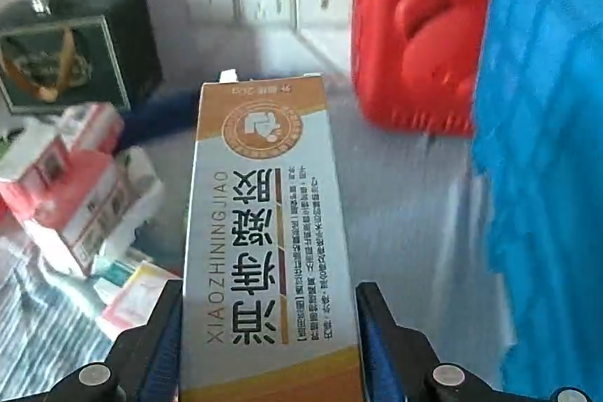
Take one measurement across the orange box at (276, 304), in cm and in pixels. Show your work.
Actual size: about 4.4 cm
Edge pixels: (184, 311), (351, 299)
Apparent size = sqrt((351 - 184)^2 + (311 - 299)^2) = 167 px
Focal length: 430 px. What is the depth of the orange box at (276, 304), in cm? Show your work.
Distance = focal length * actual size / apparent size = 430 * 4.4 / 167 = 11.3 cm
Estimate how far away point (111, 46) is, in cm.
55.3
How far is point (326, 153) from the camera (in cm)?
13.5
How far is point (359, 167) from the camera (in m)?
0.50
